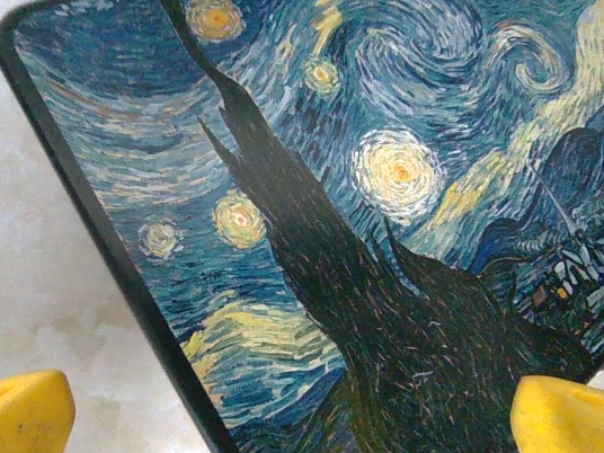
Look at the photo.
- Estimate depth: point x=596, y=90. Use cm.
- 18.2 cm
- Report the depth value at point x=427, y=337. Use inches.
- 5.1 in
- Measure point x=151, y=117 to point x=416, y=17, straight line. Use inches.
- 4.0 in
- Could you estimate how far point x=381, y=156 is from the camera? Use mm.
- 140 mm
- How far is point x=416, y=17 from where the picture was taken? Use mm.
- 160 mm
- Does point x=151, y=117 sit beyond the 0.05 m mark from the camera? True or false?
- True
